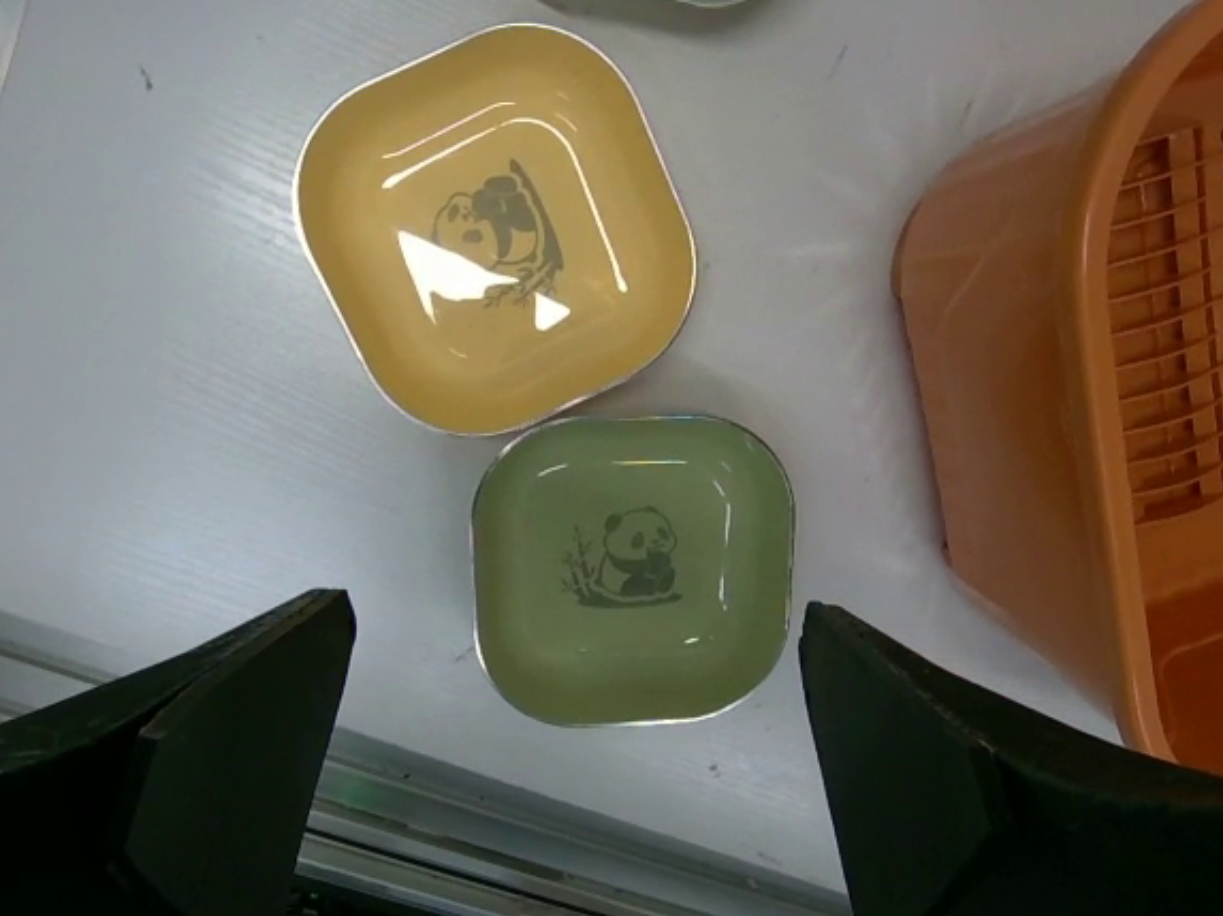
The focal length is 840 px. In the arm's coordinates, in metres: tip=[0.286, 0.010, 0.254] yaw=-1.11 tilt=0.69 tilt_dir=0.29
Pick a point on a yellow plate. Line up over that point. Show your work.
Yellow plate: at (498, 235)
Spot straight below the gripper: (519, 454)
Gap right in the picture ≈ -0.007 m
Gap up in the picture ≈ 0.093 m
Picture right, in the arm's axes = (cos(yaw), sin(yaw)) = (cos(-1.11), sin(-1.11)) = (0.445, -0.896)
Picture up, in the arm's axes = (-sin(yaw), cos(yaw)) = (0.896, 0.445)
Move = gap right * picture right + gap up * picture up = -0.007 * (0.445, -0.896) + 0.093 * (0.896, 0.445) = (0.080, 0.048) m
Goal = tip + move = (0.286, 0.010) + (0.080, 0.048) = (0.366, 0.058) m
Distance to move = sqrt(0.080^2 + 0.048^2) = 0.093 m
Lined up before moving (within 0.02 m)? 0.093 >= 0.02, so no
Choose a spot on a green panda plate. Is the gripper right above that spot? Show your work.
Green panda plate: at (630, 539)
Spot straight below the gripper: (519, 454)
Gap right in the picture ≈ 0.053 m
Gap up in the picture ≈ -0.043 m
Picture right, in the arm's axes = (cos(yaw), sin(yaw)) = (cos(-1.11), sin(-1.11)) = (0.445, -0.896)
Picture up, in the arm's axes = (-sin(yaw), cos(yaw)) = (0.896, 0.445)
Move = gap right * picture right + gap up * picture up = 0.053 * (0.445, -0.896) + (-0.043) * (0.896, 0.445) = (-0.015, -0.067) m
Goal = tip + move = (0.286, 0.010) + (-0.015, -0.067) = (0.271, -0.057) m
Distance to move = sqrt((-0.015)^2 + (-0.067)^2) = 0.069 m
Lined up (within 0.02 m)? 0.069 >= 0.02, so no
